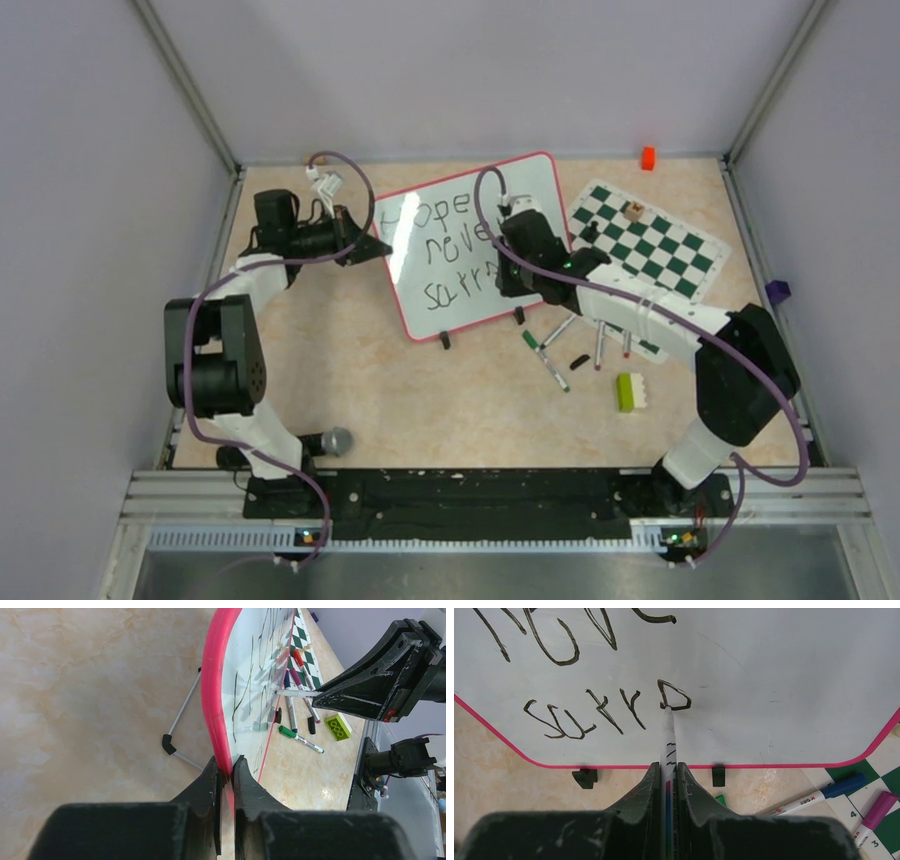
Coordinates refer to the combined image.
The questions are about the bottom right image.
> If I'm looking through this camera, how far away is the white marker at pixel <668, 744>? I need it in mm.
Approx. 145 mm.
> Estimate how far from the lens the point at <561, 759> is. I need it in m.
Approx. 0.253 m.
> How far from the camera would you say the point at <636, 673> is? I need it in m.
Approx. 0.155 m.
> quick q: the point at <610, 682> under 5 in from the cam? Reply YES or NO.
NO.
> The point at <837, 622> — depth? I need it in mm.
Approx. 118 mm.
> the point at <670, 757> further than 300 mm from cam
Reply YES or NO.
NO.
